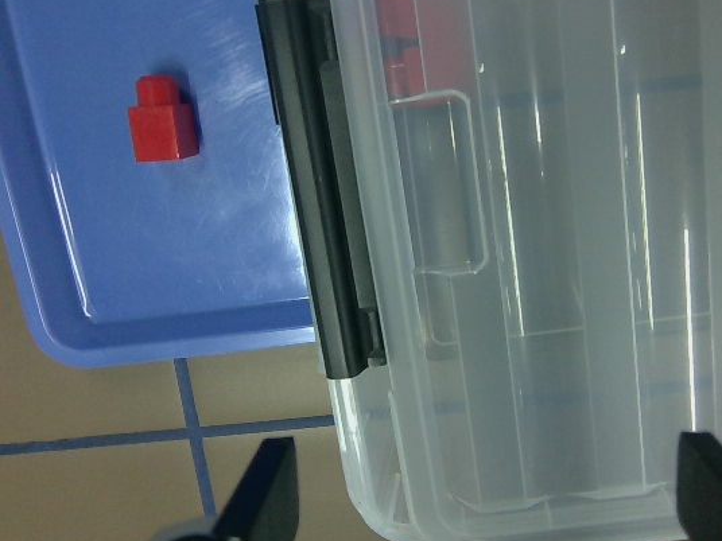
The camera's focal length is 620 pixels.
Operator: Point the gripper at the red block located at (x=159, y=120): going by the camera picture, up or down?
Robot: up
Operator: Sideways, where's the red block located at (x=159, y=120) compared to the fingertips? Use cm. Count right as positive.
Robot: -19.6
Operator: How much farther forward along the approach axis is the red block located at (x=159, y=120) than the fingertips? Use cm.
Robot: 26.2
